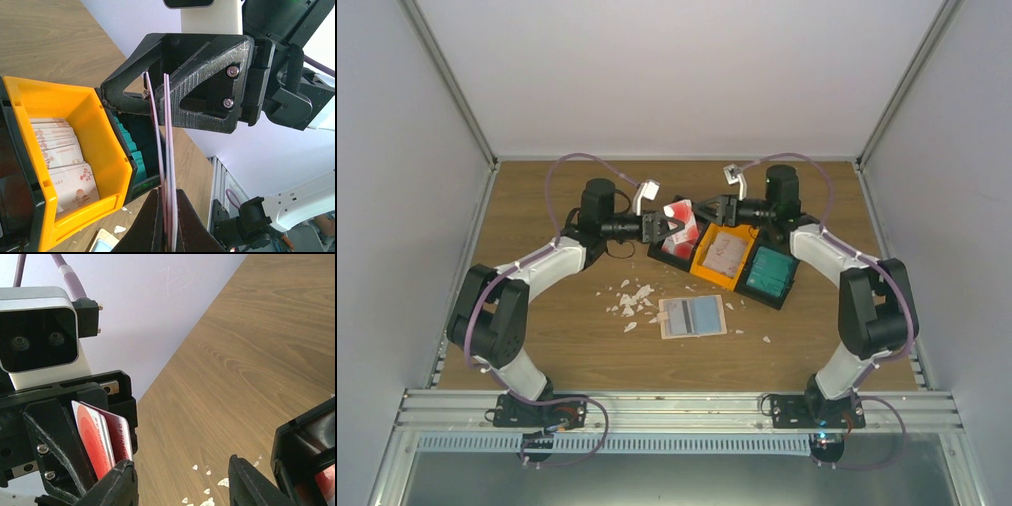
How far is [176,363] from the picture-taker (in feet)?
2.199

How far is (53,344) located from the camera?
0.153 meters

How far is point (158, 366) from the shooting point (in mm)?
758

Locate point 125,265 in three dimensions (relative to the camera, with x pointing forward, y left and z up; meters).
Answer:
(0.648, 0.102, 0.283)

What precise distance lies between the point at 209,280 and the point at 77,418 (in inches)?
26.27

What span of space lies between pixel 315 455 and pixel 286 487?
4.9 centimetres

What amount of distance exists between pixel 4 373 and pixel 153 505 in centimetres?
34.0

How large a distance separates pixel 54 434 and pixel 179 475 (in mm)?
331

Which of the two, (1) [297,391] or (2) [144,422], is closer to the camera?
(1) [297,391]

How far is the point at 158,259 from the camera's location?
2.177 ft

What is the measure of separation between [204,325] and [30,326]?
0.551 m

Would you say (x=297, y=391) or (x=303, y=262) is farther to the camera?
(x=303, y=262)

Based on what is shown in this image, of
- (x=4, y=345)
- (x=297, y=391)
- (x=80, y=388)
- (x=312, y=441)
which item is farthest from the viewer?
(x=297, y=391)

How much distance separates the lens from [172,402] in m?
0.581

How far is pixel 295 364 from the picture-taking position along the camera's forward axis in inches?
14.16

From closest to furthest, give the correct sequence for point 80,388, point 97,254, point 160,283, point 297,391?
point 80,388 → point 297,391 → point 97,254 → point 160,283

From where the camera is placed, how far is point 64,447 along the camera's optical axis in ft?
0.450

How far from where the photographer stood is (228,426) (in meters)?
0.401

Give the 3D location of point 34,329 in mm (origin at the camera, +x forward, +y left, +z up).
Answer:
(142, 71, 27)

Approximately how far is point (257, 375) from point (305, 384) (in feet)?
0.295

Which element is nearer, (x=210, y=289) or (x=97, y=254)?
(x=97, y=254)

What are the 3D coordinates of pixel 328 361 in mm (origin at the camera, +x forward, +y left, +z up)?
(319, -207, 23)

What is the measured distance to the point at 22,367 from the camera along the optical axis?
15.4 cm
